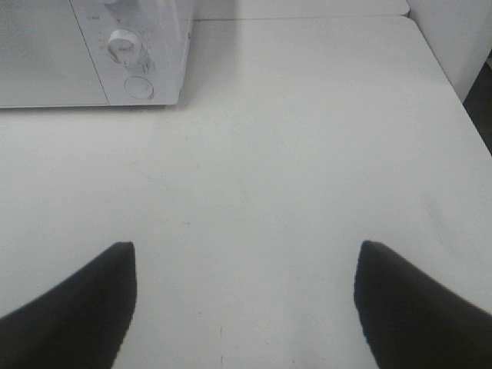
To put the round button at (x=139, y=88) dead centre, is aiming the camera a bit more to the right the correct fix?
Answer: no
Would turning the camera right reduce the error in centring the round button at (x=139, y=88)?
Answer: no
